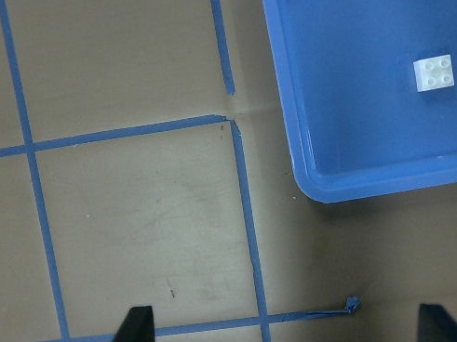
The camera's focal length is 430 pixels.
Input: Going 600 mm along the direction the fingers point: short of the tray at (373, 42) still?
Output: Nope.
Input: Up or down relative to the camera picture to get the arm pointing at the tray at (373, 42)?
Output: Up.
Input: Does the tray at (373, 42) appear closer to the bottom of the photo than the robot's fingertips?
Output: Nope.
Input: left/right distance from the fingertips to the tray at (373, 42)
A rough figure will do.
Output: Right 116 mm.
